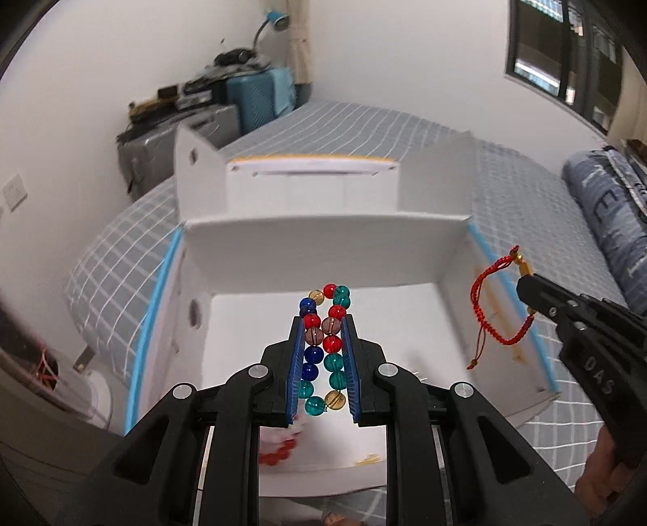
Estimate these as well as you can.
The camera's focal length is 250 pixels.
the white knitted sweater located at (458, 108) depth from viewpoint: white knitted sweater not visible
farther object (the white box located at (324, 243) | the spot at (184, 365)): the white box located at (324, 243)
